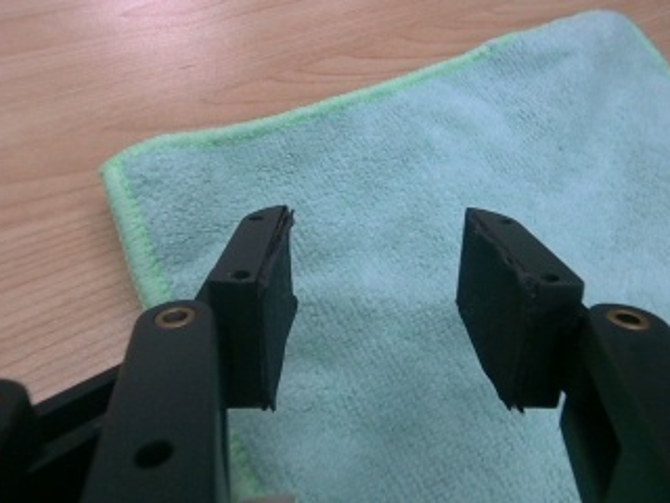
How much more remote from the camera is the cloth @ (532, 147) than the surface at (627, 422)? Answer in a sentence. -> The cloth @ (532, 147) is farther by 4.6 inches.
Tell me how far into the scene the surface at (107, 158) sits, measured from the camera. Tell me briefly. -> Depth: 5.8 inches.
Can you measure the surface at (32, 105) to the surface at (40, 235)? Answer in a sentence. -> The distance is about 2.0 inches.
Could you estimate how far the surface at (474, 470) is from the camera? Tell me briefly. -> Maybe 4.2 inches.
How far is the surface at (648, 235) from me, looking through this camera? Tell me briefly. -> 6.3 inches, roughly.
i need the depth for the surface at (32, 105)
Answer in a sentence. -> The depth is 6.1 inches.
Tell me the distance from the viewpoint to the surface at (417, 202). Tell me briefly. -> Approximately 5.9 inches.
